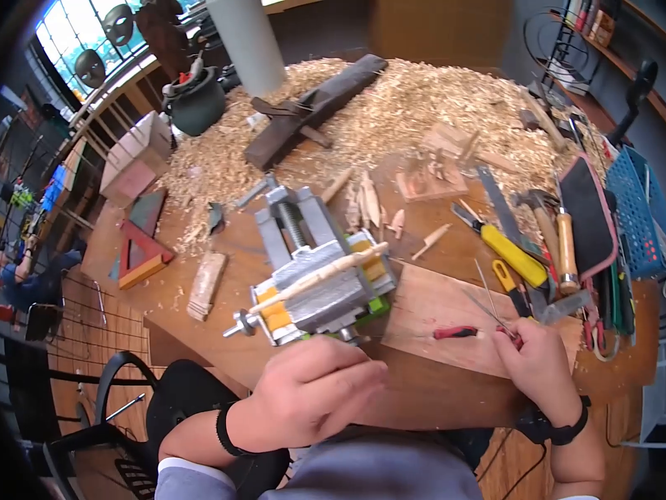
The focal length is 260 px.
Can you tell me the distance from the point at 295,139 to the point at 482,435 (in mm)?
724

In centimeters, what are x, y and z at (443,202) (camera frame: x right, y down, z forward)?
(17.8, -7.8, 38.2)

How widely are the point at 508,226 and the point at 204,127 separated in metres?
0.68

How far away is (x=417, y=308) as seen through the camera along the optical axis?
318 millimetres

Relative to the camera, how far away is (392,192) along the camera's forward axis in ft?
1.31

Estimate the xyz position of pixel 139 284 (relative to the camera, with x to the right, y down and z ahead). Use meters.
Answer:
(-0.419, 0.073, 0.430)

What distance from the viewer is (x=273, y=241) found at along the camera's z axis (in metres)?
0.29

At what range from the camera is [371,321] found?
34.1 cm

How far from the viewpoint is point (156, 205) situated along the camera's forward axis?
19.38 inches

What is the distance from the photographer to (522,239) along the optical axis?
0.32 meters

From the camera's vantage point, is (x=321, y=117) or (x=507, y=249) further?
(x=321, y=117)

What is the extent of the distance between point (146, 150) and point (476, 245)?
27.55 inches

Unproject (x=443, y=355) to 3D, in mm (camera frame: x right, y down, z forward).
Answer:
(141, 138, 292)

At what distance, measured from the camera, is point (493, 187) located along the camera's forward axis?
371 mm

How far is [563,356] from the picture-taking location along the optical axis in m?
0.18

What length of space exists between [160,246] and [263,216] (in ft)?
1.01

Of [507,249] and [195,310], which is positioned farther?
[195,310]

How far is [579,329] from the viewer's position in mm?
247

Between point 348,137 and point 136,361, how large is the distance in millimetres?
908

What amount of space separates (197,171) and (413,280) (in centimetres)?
51.6
